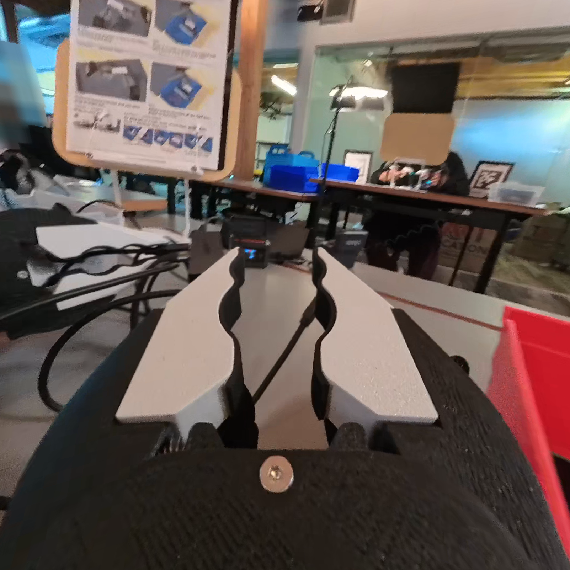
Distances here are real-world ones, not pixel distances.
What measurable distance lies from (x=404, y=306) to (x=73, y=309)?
1.460 feet

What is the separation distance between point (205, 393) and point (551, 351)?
0.273m

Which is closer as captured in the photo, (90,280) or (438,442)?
(438,442)

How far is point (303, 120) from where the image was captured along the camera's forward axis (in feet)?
12.679

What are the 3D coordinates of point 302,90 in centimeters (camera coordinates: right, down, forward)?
(23.1, -263.7, 377.9)

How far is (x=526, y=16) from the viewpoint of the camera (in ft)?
8.667

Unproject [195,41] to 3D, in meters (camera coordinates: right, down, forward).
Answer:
(-0.174, -0.471, 0.531)

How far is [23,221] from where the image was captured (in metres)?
0.197

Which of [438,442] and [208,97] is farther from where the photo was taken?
[208,97]

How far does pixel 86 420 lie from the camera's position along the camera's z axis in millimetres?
63

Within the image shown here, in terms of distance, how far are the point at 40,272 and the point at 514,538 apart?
0.282 m

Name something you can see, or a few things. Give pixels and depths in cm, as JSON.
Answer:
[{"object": "red bin", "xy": [558, 377], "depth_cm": 22.6}, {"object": "stand", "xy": [148, 56], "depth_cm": 52.3}]

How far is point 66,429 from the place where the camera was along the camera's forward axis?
0.061m

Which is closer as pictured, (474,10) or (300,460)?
(300,460)

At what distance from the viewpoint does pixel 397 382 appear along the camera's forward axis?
72 mm

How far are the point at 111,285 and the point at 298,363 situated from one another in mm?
188

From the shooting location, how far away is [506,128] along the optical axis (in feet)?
9.804

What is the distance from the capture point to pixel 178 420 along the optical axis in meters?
0.064
